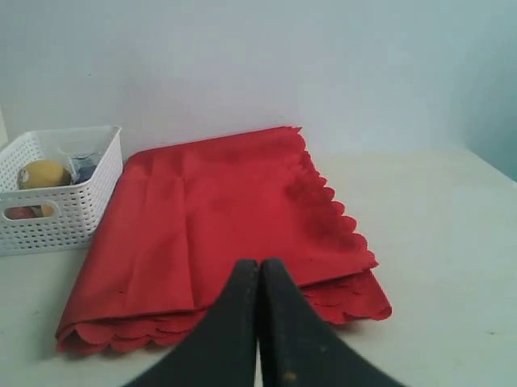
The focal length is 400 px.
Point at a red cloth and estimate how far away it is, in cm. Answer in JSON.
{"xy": [219, 218], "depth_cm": 52.0}
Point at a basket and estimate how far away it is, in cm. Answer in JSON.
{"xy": [57, 218], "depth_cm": 46.5}
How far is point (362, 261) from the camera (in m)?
0.40
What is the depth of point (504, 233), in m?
0.49
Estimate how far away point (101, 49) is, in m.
0.61
